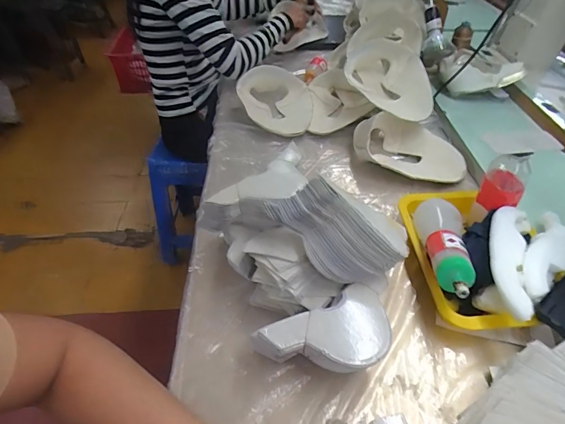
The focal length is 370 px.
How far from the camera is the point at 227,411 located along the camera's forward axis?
0.43 metres

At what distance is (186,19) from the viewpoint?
0.91 meters

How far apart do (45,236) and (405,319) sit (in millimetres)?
1599

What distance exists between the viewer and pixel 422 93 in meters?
0.79

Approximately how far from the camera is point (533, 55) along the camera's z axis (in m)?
0.98

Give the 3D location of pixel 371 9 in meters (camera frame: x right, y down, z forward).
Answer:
(0.246, -0.554, 1.009)

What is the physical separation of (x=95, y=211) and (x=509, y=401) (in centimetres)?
177.5

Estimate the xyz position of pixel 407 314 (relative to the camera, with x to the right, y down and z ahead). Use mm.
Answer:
(173, 140, 504)

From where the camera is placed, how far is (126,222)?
1.67 metres

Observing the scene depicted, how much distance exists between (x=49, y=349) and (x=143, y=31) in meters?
0.87

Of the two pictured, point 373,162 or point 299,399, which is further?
point 373,162

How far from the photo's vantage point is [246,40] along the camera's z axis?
976 millimetres

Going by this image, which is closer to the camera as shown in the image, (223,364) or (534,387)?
(534,387)

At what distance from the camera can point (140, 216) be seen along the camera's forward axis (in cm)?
165.8

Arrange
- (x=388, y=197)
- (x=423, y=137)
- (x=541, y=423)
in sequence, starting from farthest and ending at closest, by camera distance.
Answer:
(x=423, y=137) > (x=388, y=197) > (x=541, y=423)

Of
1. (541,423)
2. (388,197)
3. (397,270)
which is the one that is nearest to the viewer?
(541,423)

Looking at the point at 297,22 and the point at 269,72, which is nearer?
the point at 269,72

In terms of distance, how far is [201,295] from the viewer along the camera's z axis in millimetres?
553

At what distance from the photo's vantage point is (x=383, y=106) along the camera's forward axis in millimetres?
811

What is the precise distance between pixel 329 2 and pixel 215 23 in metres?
1.03

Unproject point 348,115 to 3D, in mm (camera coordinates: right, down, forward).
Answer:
(156, -227, 873)

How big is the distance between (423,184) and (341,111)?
307 millimetres

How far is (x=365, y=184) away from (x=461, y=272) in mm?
310
